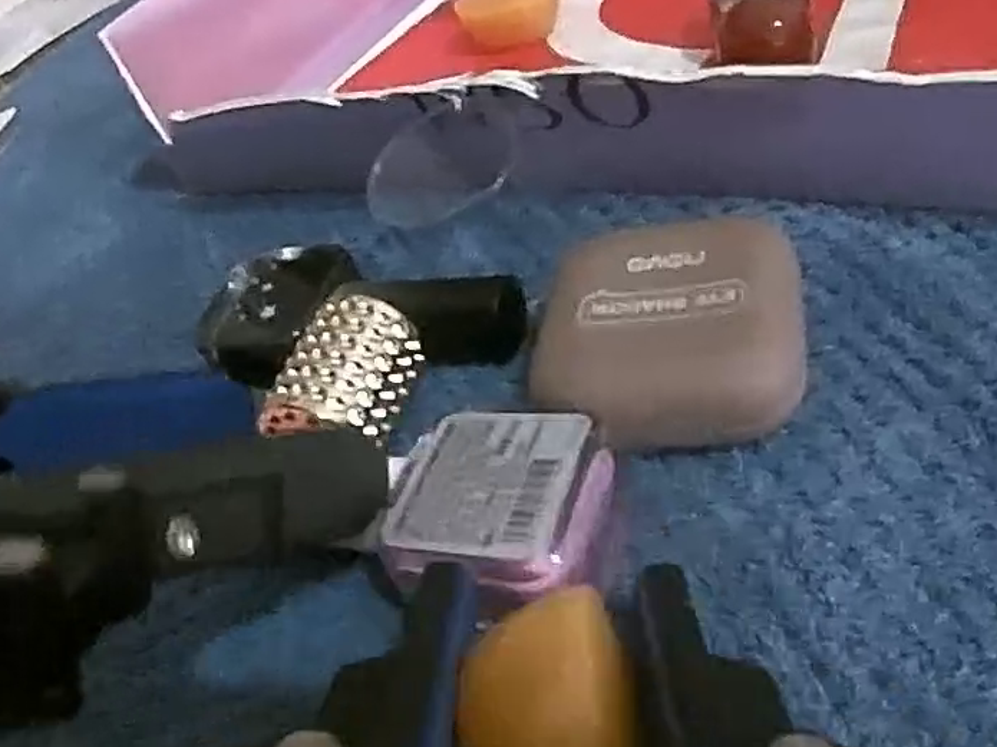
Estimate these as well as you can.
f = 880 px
The labelled pink box seen at 505,506 is the target; the vertical direction the orange dome needs to travel in the image is up.
Left/right direction to push the orange dome to the dark ball: right.
Distance to the camera of the labelled pink box seen at 505,506, compared with the orange dome: farther.
Left/right direction to push the labelled pink box seen at 505,506 to the dark ball: right.
In terms of distance from the viewer, the dark ball is, compared with the labelled pink box seen at 505,506, farther.
For the orange dome versus the dark ball in the camera frame, the vertical direction is down.
